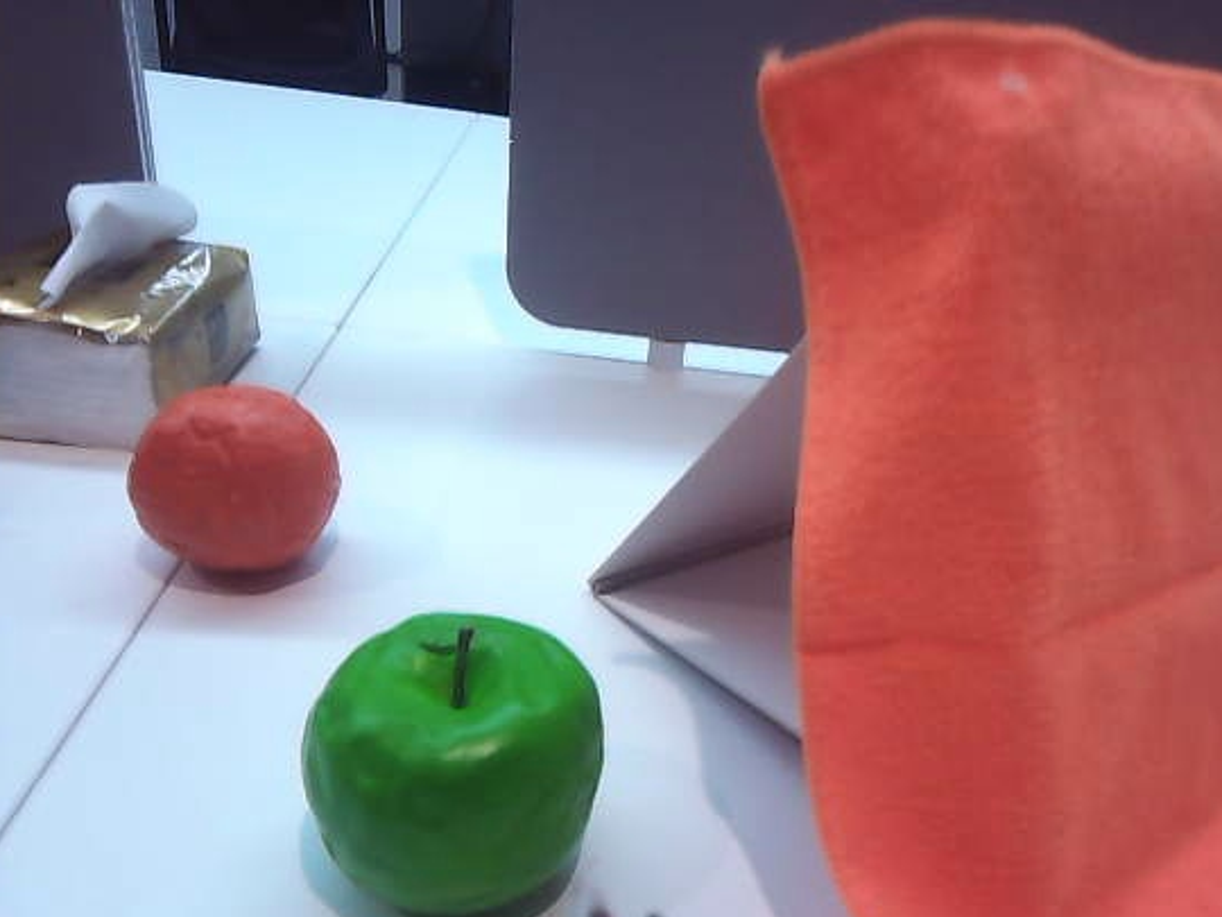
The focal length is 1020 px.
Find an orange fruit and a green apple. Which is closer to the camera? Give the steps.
Orange fruit: pixel (234, 476), depth ~ 37.1 cm
Green apple: pixel (453, 770), depth ~ 25.4 cm
Comparison: 25.4 < 37.1
Answer: green apple
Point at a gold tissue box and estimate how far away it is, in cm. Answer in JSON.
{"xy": [114, 340], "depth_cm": 45.0}
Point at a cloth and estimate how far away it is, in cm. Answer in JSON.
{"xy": [1064, 544], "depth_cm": 26.8}
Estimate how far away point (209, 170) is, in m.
0.875
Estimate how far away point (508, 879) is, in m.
0.269
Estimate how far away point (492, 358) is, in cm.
62.9
